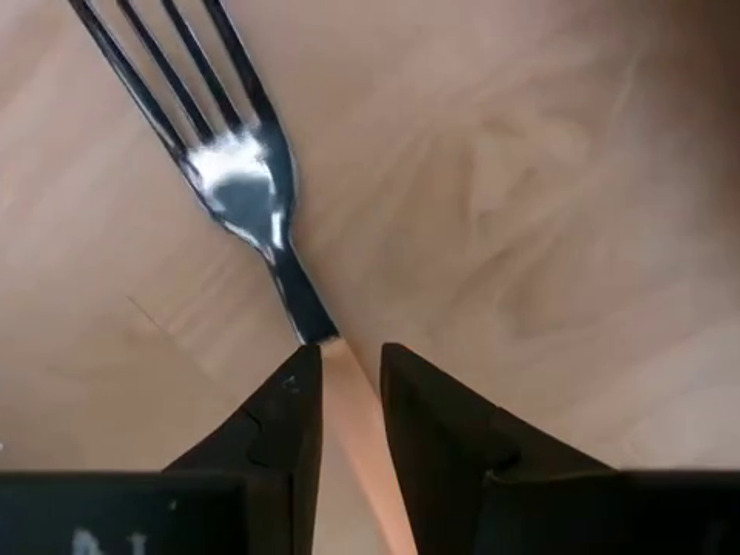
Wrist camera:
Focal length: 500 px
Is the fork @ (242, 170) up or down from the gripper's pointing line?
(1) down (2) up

2

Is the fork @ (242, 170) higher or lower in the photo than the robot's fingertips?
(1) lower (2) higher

2

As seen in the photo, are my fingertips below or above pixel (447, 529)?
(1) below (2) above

2

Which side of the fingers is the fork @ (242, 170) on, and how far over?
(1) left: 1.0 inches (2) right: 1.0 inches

1

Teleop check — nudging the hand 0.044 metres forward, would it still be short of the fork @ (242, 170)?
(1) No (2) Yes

1

